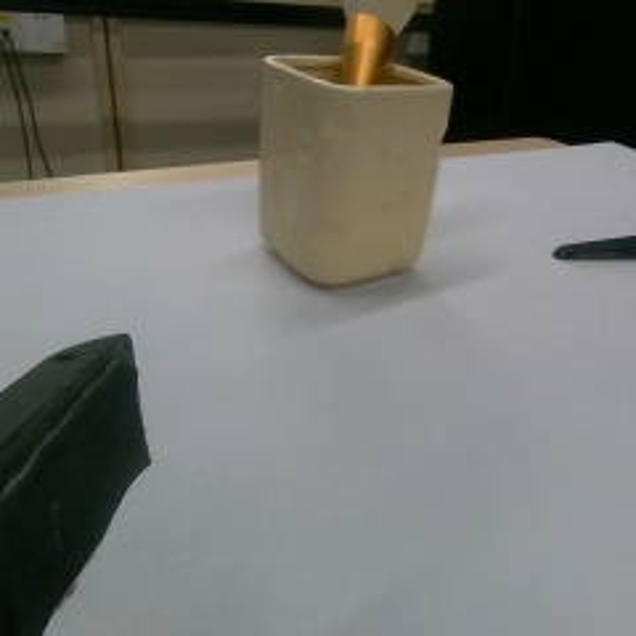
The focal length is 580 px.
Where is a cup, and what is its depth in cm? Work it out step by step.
Pixel: (351, 139)
Opposite edges: (330, 285), (356, 89)
Size in the image = √((356 − 330)² + (285 − 89)²) = 198 px
Real size ≈ 10.2 cm
Distance from the camera = focal length × real size / size in the image = 580 × 10.2 / 198 = 29.9 cm
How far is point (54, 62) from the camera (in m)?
1.245
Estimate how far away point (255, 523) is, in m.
0.187
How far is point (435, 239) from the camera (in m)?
0.395
